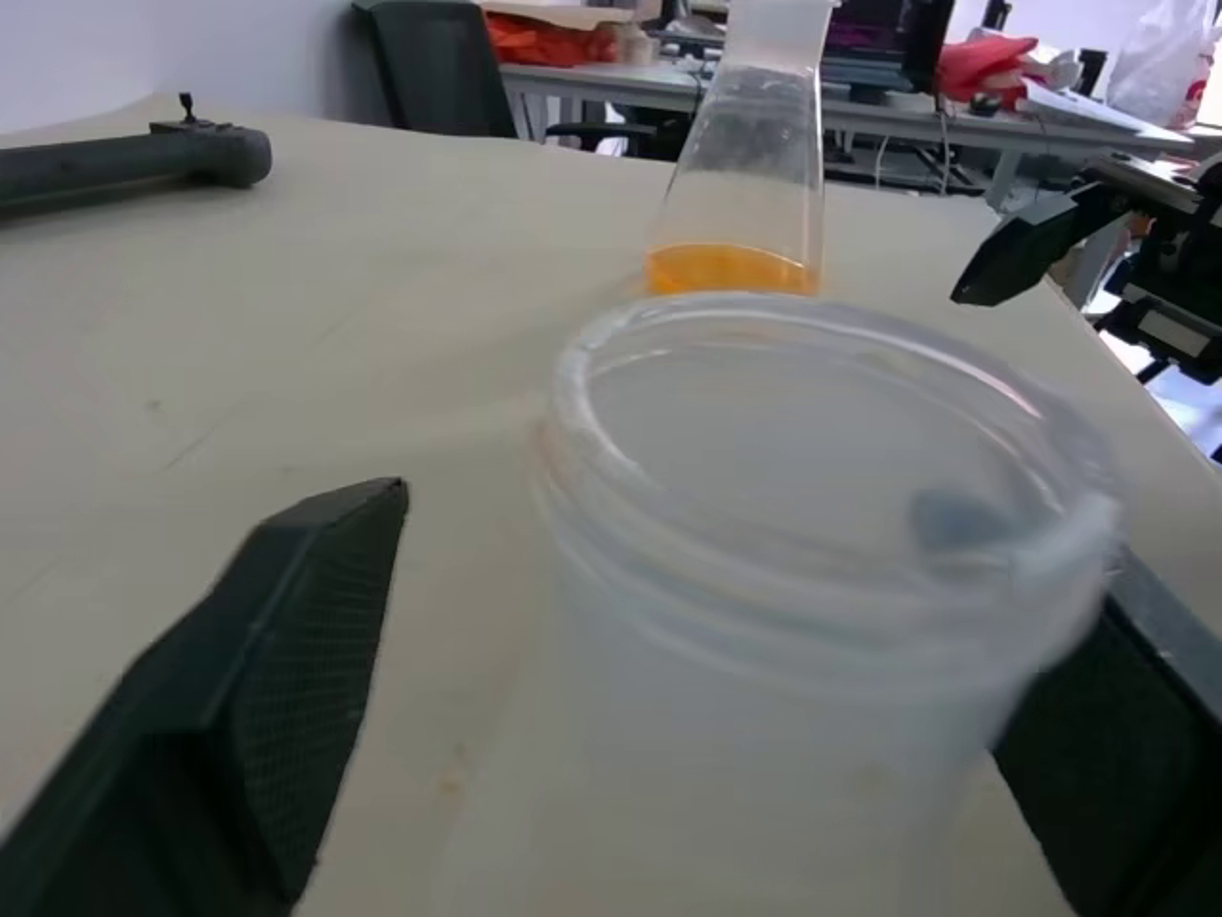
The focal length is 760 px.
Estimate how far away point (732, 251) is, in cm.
33.6
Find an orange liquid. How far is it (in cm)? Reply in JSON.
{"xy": [722, 276], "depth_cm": 34.1}
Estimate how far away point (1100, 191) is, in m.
0.25
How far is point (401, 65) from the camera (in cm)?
99.7
